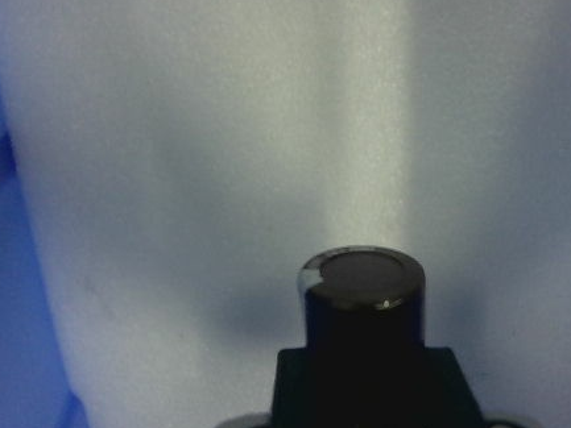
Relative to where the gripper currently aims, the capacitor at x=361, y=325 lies 2 millimeters left and 24 millimeters up.
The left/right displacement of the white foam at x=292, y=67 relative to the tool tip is 20 millimeters left.
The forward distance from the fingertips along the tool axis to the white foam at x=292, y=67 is 27 millimeters.
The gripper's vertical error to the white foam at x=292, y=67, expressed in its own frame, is 84 millimeters up.
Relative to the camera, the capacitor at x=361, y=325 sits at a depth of 137 millimeters.
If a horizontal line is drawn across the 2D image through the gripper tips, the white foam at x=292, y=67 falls above it.
